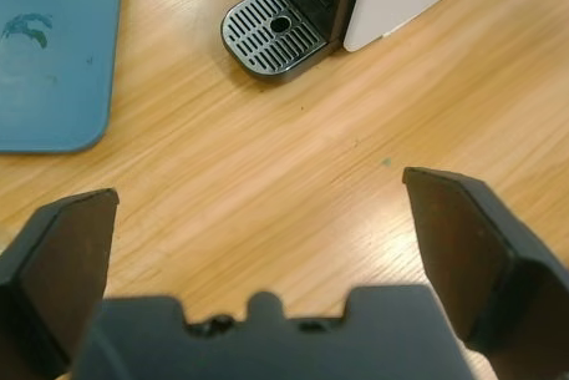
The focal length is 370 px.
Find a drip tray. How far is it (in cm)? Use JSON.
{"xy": [267, 33], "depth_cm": 33.9}
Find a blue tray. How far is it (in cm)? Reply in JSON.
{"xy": [23, 74], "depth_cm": 35.5}
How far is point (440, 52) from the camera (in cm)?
36.3
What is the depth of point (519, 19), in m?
0.372
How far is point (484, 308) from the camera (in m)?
0.079
